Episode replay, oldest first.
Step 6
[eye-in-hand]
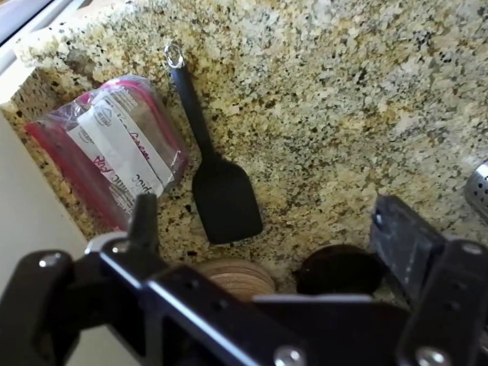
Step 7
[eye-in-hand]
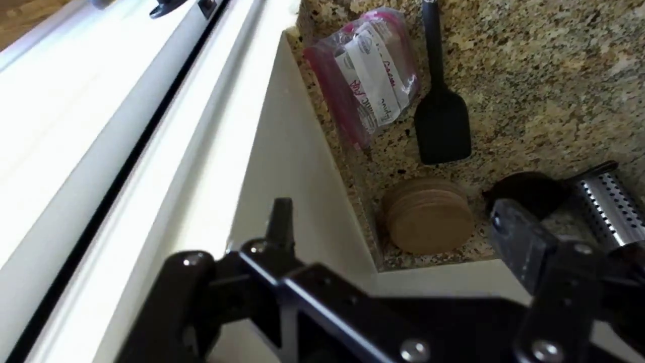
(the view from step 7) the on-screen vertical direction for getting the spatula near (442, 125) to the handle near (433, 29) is up
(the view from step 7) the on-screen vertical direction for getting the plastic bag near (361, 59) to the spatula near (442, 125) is down
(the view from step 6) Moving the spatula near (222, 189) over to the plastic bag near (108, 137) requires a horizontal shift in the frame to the left.
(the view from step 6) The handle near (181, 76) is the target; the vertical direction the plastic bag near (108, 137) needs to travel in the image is up.
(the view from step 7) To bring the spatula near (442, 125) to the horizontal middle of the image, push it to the left.
